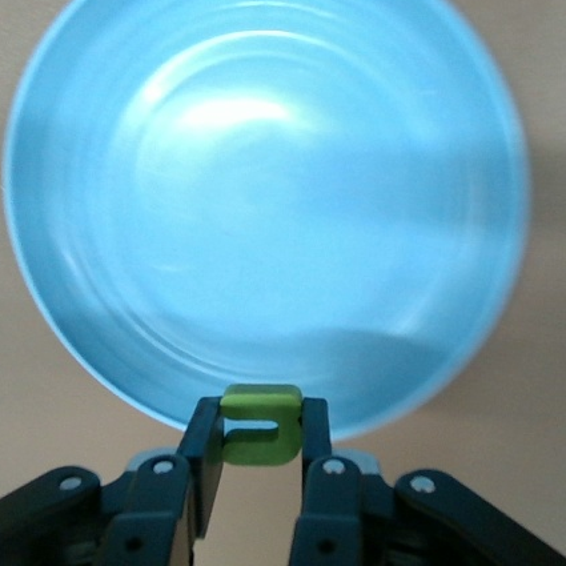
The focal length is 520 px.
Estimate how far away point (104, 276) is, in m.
0.23
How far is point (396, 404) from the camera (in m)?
0.21
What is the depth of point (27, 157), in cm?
20.4
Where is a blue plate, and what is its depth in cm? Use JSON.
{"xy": [267, 176], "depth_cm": 21.0}
